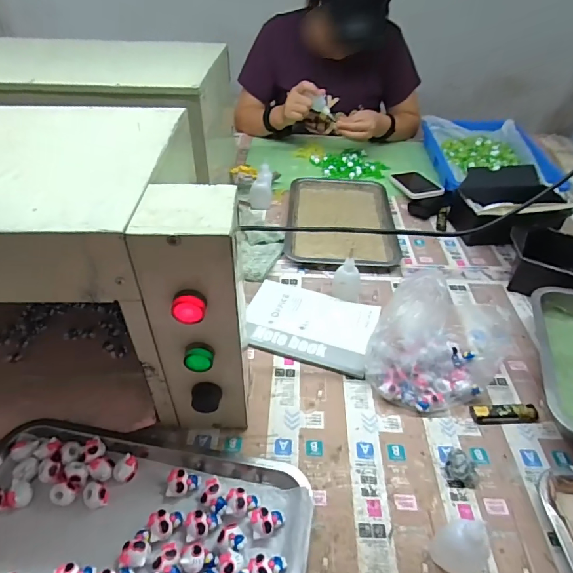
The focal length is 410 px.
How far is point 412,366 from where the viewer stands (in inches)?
20.91

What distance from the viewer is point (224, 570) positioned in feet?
1.196

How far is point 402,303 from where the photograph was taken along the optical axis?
53.2 cm

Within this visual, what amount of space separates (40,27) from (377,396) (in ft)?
7.125

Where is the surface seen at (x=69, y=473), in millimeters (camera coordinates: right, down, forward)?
(-225, 194, 425)

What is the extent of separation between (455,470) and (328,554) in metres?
0.166

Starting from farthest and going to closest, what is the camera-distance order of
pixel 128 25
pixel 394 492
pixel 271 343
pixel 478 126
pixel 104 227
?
pixel 128 25 > pixel 478 126 > pixel 271 343 > pixel 394 492 > pixel 104 227

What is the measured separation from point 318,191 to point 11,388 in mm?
659

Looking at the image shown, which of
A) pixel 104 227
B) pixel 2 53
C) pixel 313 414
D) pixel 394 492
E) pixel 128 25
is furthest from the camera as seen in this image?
pixel 128 25

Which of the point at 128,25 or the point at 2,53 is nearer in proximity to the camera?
the point at 2,53

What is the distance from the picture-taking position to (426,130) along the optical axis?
39.99 inches

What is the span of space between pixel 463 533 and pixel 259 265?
469 millimetres

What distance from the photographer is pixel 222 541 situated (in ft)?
1.252

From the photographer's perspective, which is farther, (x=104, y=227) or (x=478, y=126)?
(x=478, y=126)

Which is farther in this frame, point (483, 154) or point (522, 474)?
point (483, 154)

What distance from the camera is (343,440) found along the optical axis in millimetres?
484

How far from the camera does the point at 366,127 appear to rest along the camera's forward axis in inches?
36.63

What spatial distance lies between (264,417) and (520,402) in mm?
322

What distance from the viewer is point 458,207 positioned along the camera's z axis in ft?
2.531

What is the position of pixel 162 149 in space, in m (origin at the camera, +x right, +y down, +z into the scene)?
(-0.127, -0.141, 0.419)

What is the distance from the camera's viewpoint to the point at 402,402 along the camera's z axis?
0.515 m

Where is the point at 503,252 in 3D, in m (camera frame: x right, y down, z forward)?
(0.390, -0.061, 0.737)

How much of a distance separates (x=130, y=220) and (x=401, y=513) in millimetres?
391
